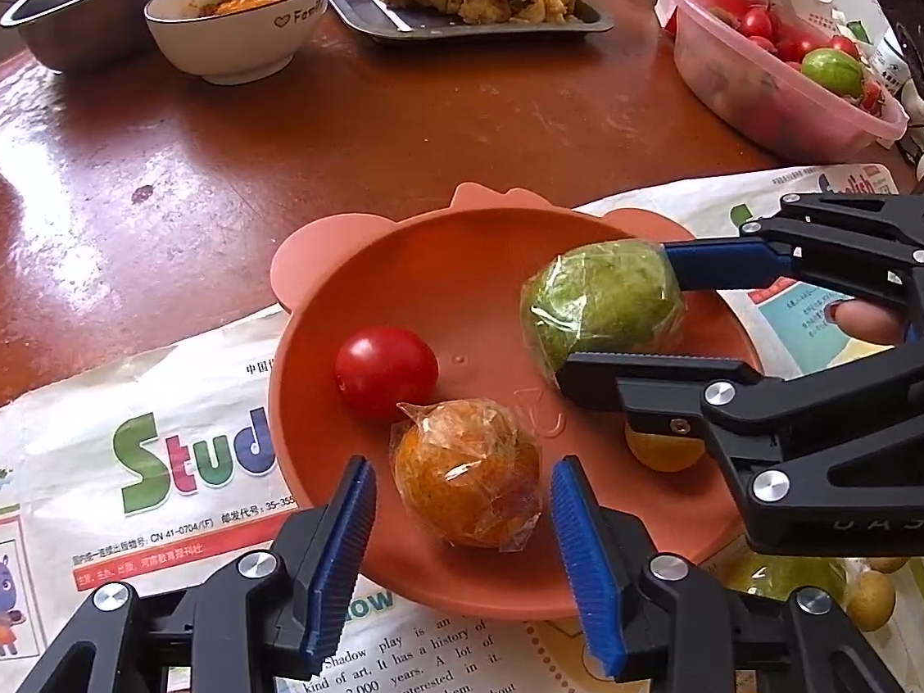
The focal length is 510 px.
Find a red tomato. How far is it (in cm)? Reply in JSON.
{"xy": [381, 365], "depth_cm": 14.0}
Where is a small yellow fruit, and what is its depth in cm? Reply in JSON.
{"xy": [668, 455], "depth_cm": 14.5}
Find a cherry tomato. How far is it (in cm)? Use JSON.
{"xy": [754, 25], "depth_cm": 29.1}
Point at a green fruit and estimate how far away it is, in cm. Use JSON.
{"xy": [836, 70], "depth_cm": 22.6}
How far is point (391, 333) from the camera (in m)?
0.146
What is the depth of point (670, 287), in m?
0.145
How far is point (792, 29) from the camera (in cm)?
30.6
